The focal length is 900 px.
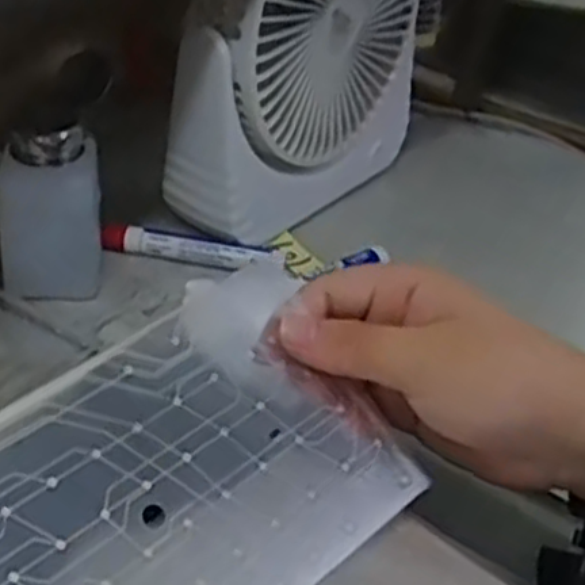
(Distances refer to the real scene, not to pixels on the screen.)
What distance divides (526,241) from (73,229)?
0.385 m

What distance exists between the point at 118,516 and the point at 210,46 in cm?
27.8

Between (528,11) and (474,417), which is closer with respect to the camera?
(474,417)

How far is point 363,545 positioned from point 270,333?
0.088 meters

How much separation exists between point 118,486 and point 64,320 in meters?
0.200

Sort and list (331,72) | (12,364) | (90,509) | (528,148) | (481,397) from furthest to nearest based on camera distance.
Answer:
1. (528,148)
2. (331,72)
3. (12,364)
4. (481,397)
5. (90,509)

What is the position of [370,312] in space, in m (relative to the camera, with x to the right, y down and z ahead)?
(0.031, 0.008, 0.371)

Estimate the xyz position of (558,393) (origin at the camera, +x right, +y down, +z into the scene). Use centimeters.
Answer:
(9.6, 3.7, 33.7)

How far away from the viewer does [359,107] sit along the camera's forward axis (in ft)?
1.986

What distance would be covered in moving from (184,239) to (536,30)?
39.0 centimetres

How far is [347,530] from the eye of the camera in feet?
1.106

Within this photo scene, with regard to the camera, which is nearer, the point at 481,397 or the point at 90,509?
the point at 90,509

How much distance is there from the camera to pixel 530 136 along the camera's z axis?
0.761 m

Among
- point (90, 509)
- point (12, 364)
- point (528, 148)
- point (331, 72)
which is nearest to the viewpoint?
point (90, 509)

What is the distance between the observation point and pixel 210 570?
12.05 inches

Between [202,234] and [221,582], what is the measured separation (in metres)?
0.288

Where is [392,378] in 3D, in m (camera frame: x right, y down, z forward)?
(0.037, 0.033, 0.346)

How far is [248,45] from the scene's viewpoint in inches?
19.25

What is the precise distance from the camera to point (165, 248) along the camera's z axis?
55.3 centimetres

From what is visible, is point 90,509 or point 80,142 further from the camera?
point 80,142

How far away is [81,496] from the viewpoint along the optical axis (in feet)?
0.976

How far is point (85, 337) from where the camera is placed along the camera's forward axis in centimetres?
47.8

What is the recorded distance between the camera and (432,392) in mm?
343
